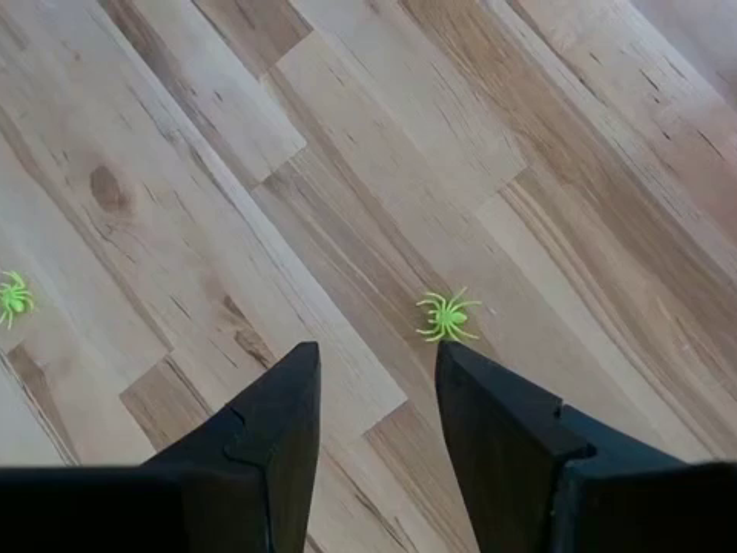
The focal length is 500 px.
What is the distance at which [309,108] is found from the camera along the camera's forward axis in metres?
0.28

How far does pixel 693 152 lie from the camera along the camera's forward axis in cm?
26.6

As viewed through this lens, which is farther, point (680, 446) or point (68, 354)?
point (68, 354)

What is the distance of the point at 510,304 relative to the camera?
26.7cm

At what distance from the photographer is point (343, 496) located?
268 mm

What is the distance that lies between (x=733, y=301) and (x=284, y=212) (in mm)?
235

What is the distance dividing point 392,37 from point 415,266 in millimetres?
129

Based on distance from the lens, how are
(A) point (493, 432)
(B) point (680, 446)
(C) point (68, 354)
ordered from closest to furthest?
(A) point (493, 432), (B) point (680, 446), (C) point (68, 354)

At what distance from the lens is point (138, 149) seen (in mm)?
287

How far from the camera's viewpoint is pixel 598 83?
0.27 metres

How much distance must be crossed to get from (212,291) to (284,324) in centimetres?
4.6

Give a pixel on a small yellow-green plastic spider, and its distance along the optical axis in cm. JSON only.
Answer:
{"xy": [447, 314], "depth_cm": 26.9}

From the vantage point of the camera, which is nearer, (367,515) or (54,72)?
(367,515)

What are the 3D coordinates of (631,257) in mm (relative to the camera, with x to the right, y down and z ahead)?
(135, -10, 265)

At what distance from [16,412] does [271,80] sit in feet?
0.81

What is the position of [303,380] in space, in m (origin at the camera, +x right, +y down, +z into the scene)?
(-0.011, 0.017, 0.083)

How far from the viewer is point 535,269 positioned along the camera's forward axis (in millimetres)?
268

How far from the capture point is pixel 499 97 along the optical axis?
274 mm
